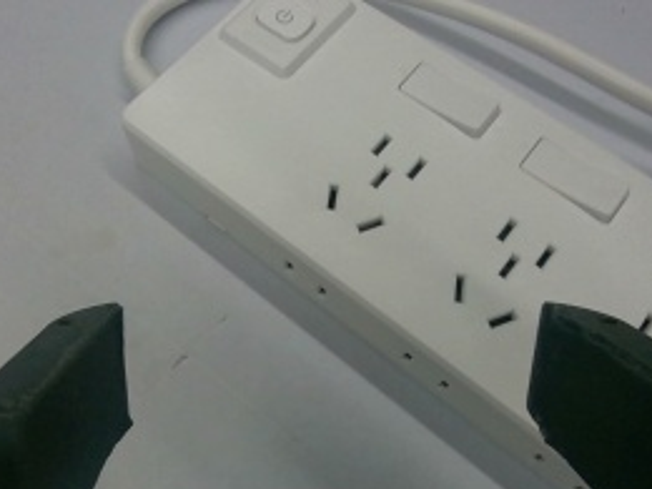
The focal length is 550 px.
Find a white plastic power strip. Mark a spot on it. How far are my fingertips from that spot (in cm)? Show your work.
Where the fingertips would meet: at (320, 332), depth ~ 11.2 cm
White plastic power strip: at (435, 209), depth ~ 15.6 cm
Ahead = object depth - fingertip depth = 15.6 - 11.2 = 4.4 cm
Right of the fingertips ~ 3.6 cm
Down from the fingertips ~ -3.3 cm
Straight-line distance = sqrt(ahead**2 + right**2 + down**2) = sqrt(4.4**2 + 3.6**2 + (-3.3)**2) = 6.6 cm
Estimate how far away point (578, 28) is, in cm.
20.5
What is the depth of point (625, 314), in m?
0.146
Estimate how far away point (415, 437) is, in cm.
16.1
